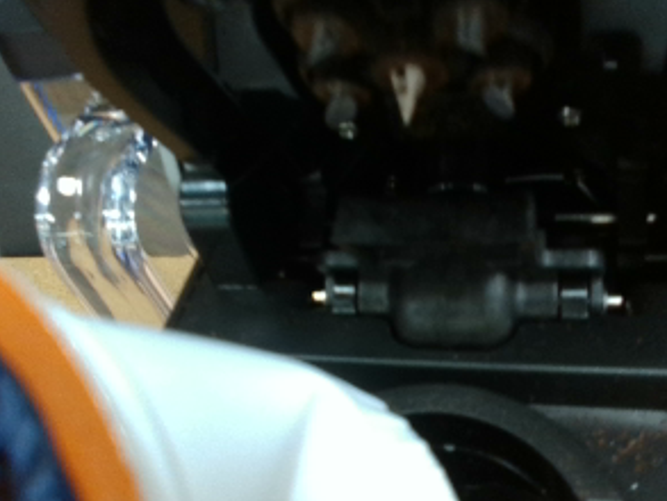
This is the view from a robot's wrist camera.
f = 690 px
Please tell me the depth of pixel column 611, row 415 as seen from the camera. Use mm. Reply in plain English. The range from the camera to pixel column 611, row 415 is 117mm.
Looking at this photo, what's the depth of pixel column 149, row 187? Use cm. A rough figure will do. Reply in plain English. In this image, the depth of pixel column 149, row 187 is roughly 19cm.
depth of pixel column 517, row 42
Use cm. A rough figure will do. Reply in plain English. From the lens, pixel column 517, row 42 is about 9cm away.
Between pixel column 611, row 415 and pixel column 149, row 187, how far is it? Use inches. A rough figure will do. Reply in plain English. Pixel column 149, row 187 and pixel column 611, row 415 sit about 5in from each other.
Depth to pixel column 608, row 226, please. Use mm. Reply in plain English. Relative to the camera, pixel column 608, row 226 sits at a depth of 141mm.
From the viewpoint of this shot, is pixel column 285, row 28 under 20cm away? yes
